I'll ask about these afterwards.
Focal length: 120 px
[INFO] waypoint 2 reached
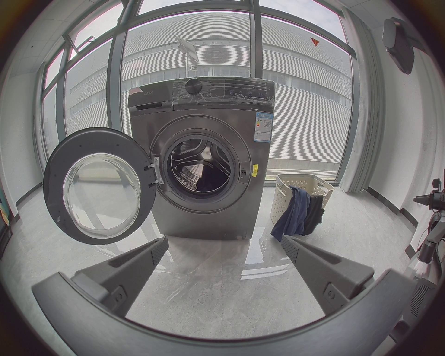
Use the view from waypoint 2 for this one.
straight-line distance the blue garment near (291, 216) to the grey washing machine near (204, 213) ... 18 inches
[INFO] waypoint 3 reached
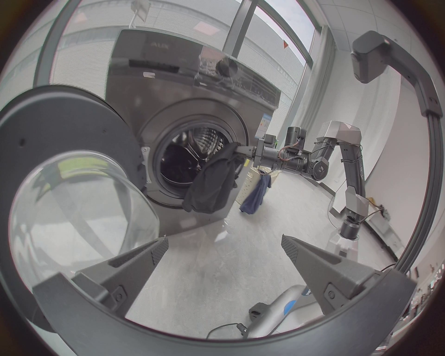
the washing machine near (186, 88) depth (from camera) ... 10 inches
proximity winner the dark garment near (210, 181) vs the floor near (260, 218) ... the dark garment
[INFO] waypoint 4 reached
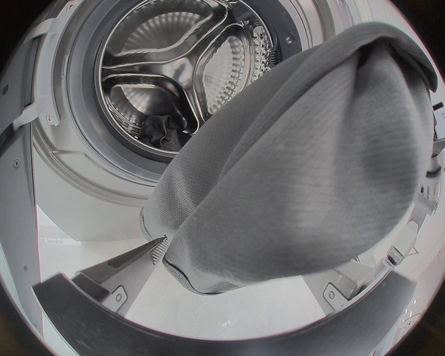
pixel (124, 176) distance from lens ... 6 inches
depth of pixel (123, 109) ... 11 inches
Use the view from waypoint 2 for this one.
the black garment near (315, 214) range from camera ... 24 inches
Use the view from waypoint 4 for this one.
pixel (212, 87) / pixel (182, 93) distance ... 4 inches
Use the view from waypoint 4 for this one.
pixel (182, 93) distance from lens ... 13 inches
